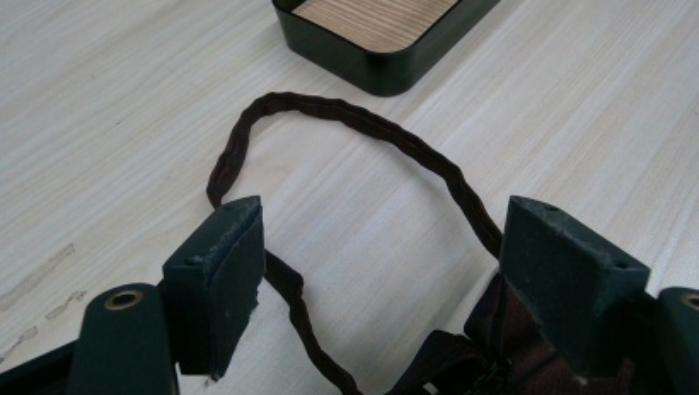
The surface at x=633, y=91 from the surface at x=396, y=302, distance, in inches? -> 6.7
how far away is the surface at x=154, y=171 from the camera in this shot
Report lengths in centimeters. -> 19.8
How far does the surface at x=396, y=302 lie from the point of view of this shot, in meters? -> 0.153
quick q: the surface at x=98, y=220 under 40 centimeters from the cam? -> Yes.
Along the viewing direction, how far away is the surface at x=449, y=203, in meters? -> 0.173
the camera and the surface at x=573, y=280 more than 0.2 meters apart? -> No.
